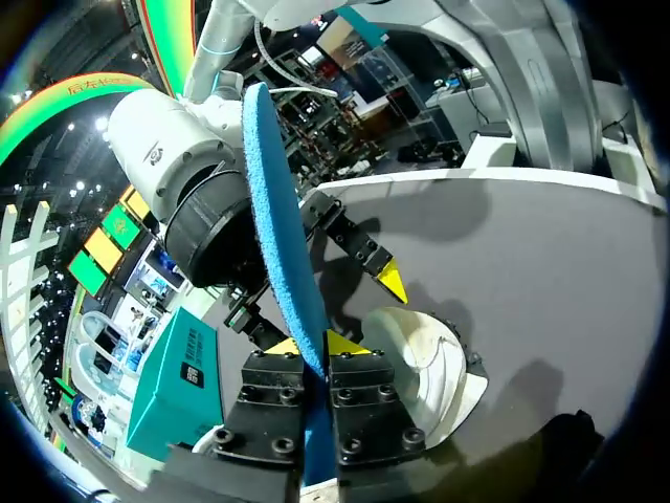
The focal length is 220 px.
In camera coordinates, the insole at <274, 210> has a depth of 3 in.
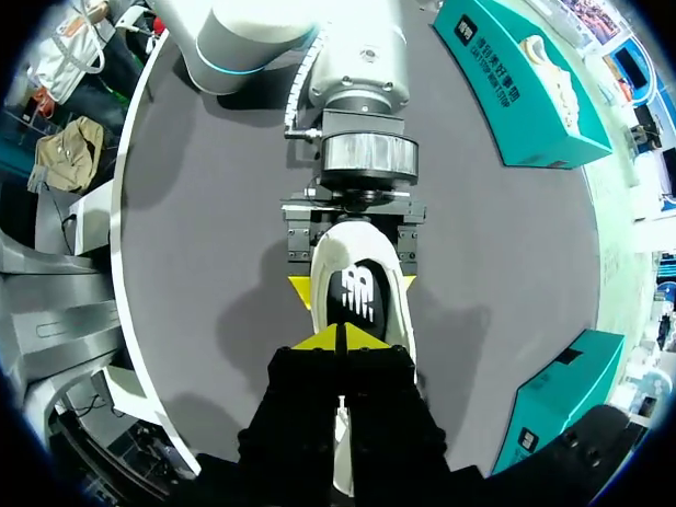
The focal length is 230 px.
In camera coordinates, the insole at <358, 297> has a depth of 8 in.
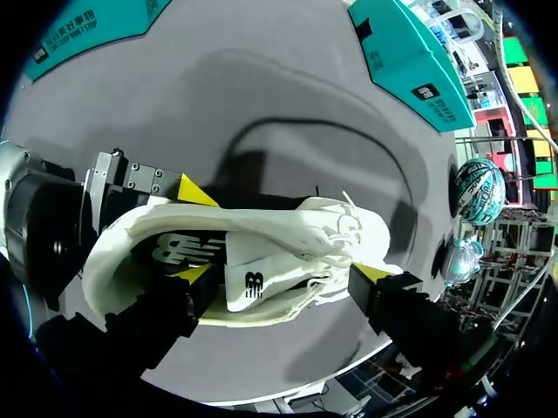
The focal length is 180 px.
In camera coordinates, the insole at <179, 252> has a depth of 5 in.
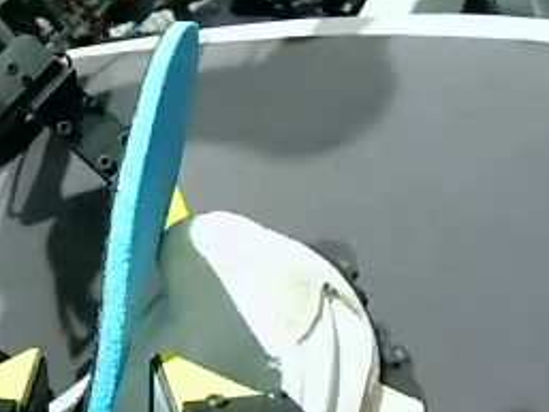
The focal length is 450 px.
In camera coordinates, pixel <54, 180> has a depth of 17 in.
